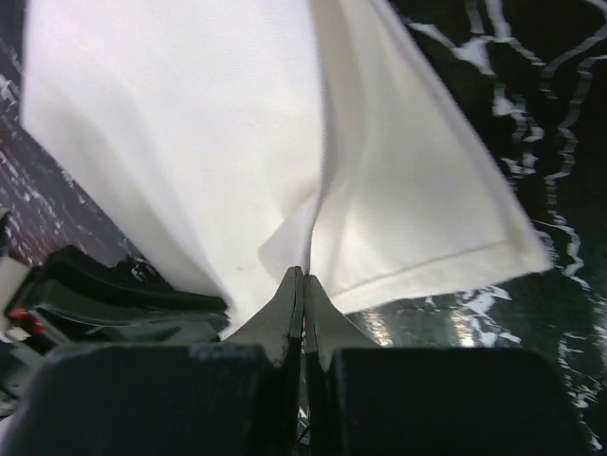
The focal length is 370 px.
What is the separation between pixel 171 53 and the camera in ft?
0.60

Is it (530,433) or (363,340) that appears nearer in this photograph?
(530,433)

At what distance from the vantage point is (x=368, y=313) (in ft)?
0.70

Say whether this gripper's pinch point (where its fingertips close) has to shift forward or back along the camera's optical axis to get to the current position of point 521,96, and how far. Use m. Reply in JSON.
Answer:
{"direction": "back", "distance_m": 0.029}

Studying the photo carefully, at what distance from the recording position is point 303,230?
20.0 centimetres

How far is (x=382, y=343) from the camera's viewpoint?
222 mm

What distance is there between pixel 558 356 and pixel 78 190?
372mm

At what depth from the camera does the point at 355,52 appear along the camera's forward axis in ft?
0.45

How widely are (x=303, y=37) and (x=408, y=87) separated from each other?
1.83 inches

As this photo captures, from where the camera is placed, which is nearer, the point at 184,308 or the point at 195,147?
the point at 195,147

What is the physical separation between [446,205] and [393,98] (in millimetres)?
48

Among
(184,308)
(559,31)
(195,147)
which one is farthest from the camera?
(184,308)

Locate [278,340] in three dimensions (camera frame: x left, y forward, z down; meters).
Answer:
(0.006, 0.080, 0.023)

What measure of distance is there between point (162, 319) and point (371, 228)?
0.17m

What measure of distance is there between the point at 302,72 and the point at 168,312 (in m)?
0.19

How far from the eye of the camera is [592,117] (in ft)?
0.37

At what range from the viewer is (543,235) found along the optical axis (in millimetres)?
139

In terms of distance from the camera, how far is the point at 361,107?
0.15 m

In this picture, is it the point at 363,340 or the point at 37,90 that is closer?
the point at 363,340

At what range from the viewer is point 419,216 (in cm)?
16.0

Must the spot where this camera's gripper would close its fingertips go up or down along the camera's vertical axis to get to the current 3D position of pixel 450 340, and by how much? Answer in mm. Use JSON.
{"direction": "down", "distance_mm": 37}

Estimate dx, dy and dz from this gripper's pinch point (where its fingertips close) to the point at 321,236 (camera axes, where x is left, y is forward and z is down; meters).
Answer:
(-0.009, 0.046, -0.017)

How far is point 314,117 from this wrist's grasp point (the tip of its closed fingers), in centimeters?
7.0

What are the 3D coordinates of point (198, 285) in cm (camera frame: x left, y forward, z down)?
(8.9, 30.3, 4.4)

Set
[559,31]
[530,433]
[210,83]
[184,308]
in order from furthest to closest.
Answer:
[184,308] → [210,83] → [559,31] → [530,433]

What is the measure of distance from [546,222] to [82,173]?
33.0 cm

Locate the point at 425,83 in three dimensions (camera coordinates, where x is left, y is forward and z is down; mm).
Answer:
(-42, 132, -53)
